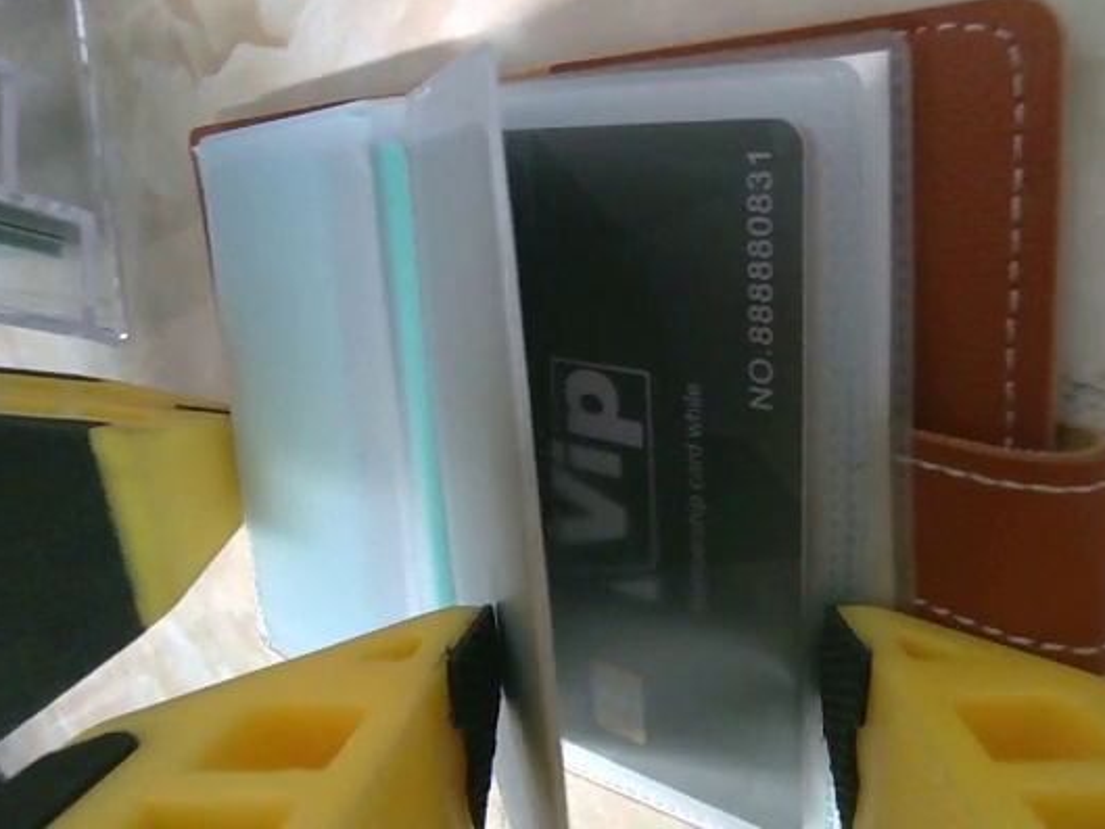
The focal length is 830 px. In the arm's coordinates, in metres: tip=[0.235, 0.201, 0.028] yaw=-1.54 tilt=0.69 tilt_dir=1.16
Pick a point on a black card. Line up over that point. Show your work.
Black card: pixel (656, 433)
Where the gripper would land: (695, 622)
Error right in the picture ≈ -0.004 m
Error up in the picture ≈ 0.023 m
Picture right, in the arm's axes = (cos(yaw), sin(yaw)) = (cos(-1.54), sin(-1.54)) = (0.031, -1.000)
Picture up, in the arm's axes = (-sin(yaw), cos(yaw)) = (1.000, 0.031)
Move = error right · picture right + error up · picture up = -0.004 · (0.031, -1.000) + 0.023 · (1.000, 0.031) = (0.023, 0.005) m
New position = tip + move = (0.235, 0.201) + (0.023, 0.005) = (0.258, 0.206) m
Length of the move = √(0.023² + 0.005²) = 0.024 m
Lined up before moving (within 0.02 m)? 0.024 ≥ 0.02, so no
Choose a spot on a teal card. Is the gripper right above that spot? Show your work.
Teal card: pixel (416, 393)
Where the gripper would land: (695, 622)
Error right in the picture ≈ -0.046 m
Error up in the picture ≈ 0.021 m
Picture right, in the arm's axes = (cos(yaw), sin(yaw)) = (cos(-1.54), sin(-1.54)) = (0.031, -1.000)
Picture up, in the arm's axes = (-sin(yaw), cos(yaw)) = (1.000, 0.031)
Move = error right · picture right + error up · picture up = -0.046 · (0.031, -1.000) + 0.021 · (1.000, 0.031) = (0.020, 0.047) m
New position = tip + move = (0.235, 0.201) + (0.020, 0.047) = (0.255, 0.248) m
Length of the move = √(0.020² + 0.047²) = 0.051 m
Lined up (within 0.02 m)? 0.051 ≥ 0.02, so no
